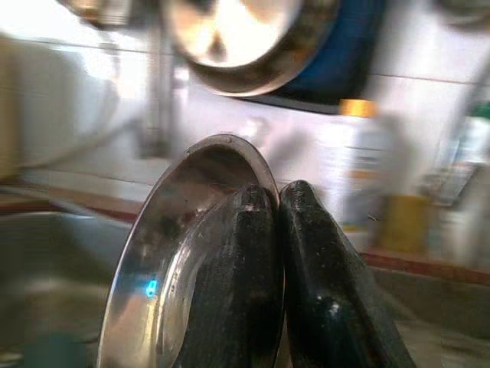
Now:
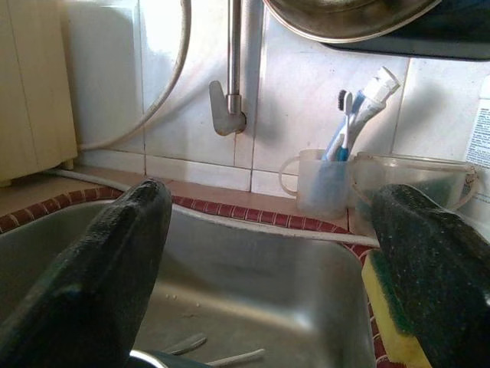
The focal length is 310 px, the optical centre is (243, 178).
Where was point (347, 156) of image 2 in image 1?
hidden
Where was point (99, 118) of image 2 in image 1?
[40, 142]
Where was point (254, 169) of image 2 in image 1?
hidden
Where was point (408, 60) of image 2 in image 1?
[285, 111]
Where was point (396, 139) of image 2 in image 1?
[277, 167]
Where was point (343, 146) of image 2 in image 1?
hidden
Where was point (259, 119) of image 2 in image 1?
[173, 148]
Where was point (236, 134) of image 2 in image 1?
[158, 160]
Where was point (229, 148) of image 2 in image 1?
[152, 171]
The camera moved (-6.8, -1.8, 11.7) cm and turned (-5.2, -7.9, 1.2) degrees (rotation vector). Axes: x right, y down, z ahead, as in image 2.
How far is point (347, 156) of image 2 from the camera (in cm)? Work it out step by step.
Match in image 1: hidden, so can't triangulate
Depth ≈ 36.7 cm
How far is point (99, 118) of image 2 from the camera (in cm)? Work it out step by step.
Match in image 1: (40, 142)
Lens distortion: small
Corrected for the turn = (40, 142) rotated by (5.2, 7.9, -1.2) degrees = (93, 120)
Disparity in x = 93 - 99 = -6 px, too small to triangulate
Depth ≈ 52.1 cm
